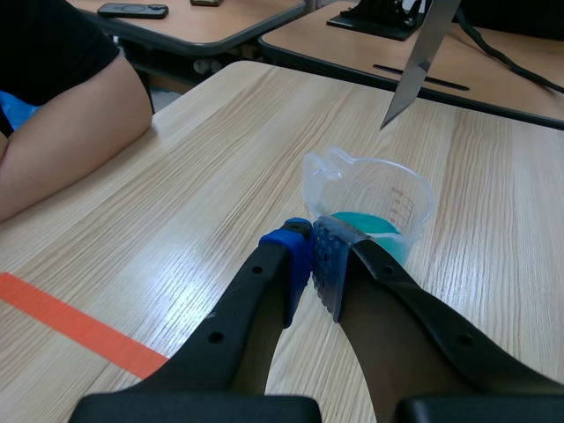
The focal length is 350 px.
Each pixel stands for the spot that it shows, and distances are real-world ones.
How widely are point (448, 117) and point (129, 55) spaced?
93.7 cm

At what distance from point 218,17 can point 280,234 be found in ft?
3.020

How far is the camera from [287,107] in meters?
0.539

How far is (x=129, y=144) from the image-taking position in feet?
1.463

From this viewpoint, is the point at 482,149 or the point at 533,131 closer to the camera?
the point at 482,149

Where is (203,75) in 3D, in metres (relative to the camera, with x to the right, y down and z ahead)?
(-0.229, -0.401, 0.966)

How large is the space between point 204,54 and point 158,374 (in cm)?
80.0

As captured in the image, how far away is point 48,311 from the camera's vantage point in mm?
280

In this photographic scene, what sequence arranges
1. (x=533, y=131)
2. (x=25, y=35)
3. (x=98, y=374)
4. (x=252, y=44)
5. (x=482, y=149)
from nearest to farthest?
(x=98, y=374) → (x=25, y=35) → (x=482, y=149) → (x=533, y=131) → (x=252, y=44)

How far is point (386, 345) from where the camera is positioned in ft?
0.240

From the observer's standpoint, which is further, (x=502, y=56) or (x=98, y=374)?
(x=502, y=56)

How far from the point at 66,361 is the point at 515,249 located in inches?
16.07

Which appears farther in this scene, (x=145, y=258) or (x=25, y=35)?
(x=25, y=35)

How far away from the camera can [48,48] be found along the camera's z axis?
36.3 cm

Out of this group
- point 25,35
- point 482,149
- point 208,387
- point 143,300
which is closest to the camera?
point 208,387

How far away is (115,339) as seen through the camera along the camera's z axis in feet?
0.868

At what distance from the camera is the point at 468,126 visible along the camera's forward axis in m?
0.514

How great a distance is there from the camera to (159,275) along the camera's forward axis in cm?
30.9

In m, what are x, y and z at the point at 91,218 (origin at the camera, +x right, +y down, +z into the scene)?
(-0.199, 0.001, 0.354)

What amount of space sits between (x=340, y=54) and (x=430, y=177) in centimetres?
39.5

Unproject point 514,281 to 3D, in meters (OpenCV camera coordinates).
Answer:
(0.211, 0.058, 0.315)

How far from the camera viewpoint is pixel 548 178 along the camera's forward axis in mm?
430

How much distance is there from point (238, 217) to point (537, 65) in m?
0.720
